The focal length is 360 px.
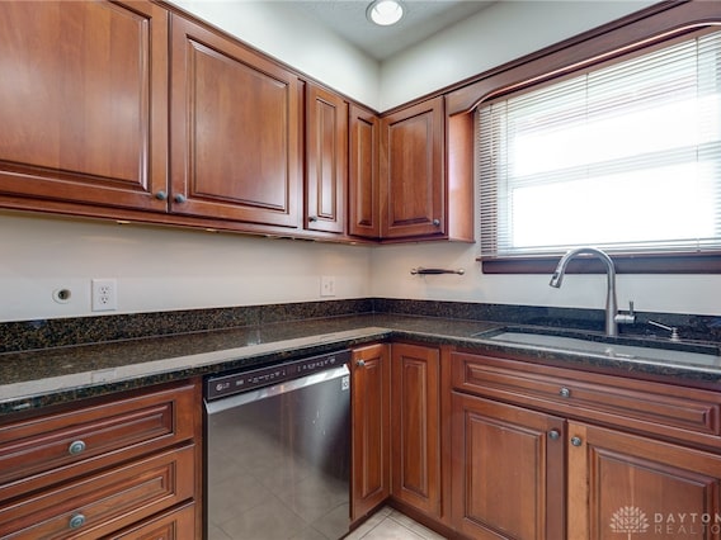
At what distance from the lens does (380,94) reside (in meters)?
2.29

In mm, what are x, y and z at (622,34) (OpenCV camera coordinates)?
(1049, -945, 1500)

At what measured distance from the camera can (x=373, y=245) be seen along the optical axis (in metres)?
2.31

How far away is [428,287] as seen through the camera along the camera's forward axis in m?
2.24

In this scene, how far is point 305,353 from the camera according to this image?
134 centimetres

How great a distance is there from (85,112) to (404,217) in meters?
1.47

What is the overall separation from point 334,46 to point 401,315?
161 centimetres

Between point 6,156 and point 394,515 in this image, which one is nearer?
point 6,156

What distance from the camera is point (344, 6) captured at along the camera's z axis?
6.00 feet

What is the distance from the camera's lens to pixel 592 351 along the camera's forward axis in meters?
1.24

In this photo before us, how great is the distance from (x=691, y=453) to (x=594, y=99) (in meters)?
1.46

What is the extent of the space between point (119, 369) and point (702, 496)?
1.66 m

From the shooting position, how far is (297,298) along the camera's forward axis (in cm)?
205

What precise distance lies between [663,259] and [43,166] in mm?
2222

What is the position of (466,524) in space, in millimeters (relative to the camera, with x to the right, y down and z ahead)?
(428, 1034, 1491)

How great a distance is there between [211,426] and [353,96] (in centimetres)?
182

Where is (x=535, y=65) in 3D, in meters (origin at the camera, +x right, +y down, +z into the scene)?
(0.81, -0.95, 1.72)

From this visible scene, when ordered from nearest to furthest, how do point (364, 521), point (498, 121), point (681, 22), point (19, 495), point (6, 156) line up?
point (19, 495) → point (6, 156) → point (681, 22) → point (364, 521) → point (498, 121)

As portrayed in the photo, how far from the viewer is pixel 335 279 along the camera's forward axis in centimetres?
227

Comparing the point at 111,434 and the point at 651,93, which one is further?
the point at 651,93

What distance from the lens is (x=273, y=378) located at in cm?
124

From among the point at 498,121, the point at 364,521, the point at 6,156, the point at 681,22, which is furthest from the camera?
the point at 498,121
